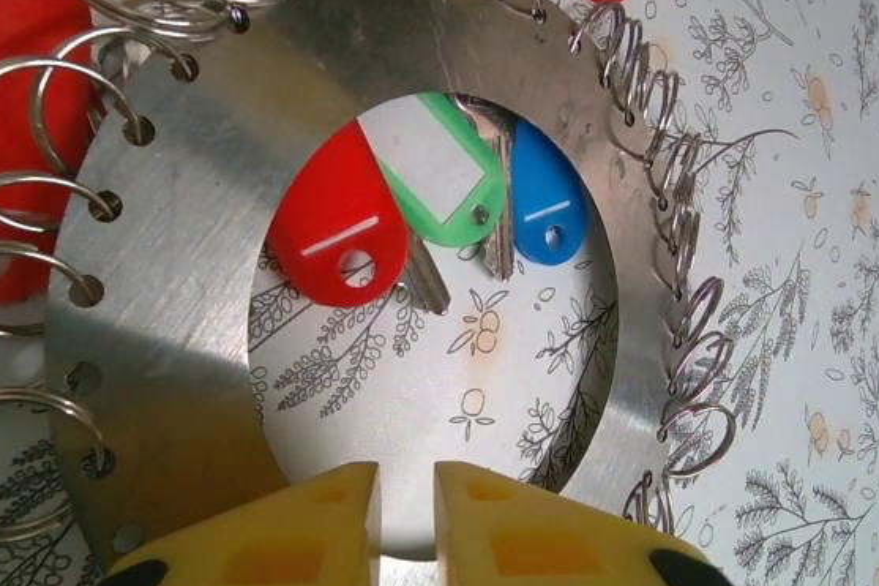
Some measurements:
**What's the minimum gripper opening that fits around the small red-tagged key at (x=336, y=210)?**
0.9 inches

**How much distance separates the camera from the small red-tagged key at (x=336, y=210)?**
4.0 inches

